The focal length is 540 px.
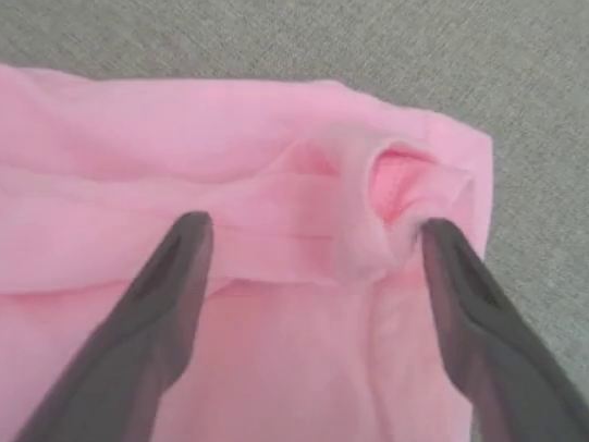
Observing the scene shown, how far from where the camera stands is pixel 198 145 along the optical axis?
0.13m

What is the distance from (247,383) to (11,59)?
0.11 meters

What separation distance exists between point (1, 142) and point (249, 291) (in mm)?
69

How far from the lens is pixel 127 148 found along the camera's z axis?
0.13 m

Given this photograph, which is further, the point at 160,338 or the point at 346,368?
the point at 346,368

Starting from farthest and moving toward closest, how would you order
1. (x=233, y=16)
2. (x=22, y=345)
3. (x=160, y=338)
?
(x=233, y=16), (x=22, y=345), (x=160, y=338)

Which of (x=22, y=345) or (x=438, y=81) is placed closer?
(x=22, y=345)

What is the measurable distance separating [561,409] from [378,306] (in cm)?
6.2

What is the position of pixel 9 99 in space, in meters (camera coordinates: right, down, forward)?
(-0.069, -0.030, 0.129)

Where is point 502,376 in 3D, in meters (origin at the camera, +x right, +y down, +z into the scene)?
(0.028, 0.021, 0.075)

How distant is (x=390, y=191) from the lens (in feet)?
0.39

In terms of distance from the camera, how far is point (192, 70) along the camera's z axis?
15.4 cm

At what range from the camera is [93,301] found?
0.12 m

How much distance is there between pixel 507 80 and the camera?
0.539ft

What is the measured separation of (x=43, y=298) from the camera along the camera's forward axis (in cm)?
12.0

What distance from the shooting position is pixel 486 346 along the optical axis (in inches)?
3.11

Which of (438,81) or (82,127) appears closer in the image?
(82,127)

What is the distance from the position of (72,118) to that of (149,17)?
47mm

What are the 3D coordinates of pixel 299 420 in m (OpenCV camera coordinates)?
(0.001, 0.045, 0.124)

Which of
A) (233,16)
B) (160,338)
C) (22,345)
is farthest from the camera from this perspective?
(233,16)

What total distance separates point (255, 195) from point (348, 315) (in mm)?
36

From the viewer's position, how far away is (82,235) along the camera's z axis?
0.12 meters

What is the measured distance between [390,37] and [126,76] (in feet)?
0.26
